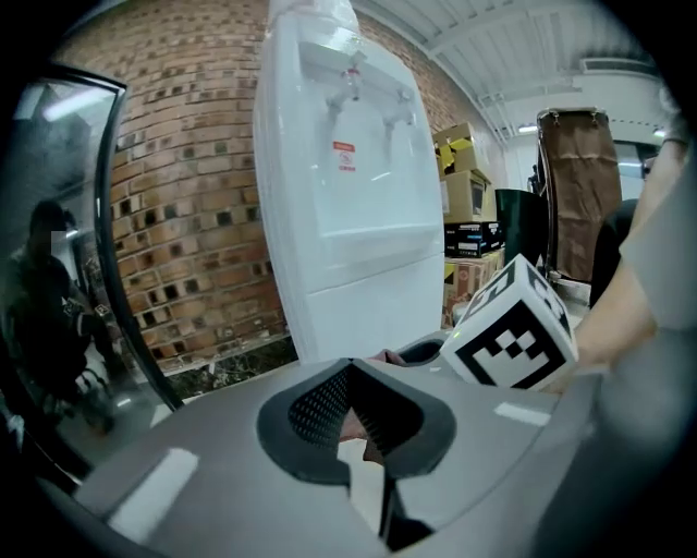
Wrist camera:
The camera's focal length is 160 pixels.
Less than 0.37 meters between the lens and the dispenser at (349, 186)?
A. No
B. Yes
B
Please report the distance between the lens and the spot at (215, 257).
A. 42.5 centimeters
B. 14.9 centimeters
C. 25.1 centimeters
A
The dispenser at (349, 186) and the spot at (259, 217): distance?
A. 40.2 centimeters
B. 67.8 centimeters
A
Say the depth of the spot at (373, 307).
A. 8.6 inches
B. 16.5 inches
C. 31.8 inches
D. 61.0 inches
A
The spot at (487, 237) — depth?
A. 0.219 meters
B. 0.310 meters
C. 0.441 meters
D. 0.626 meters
D
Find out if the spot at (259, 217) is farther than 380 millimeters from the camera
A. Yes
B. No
A
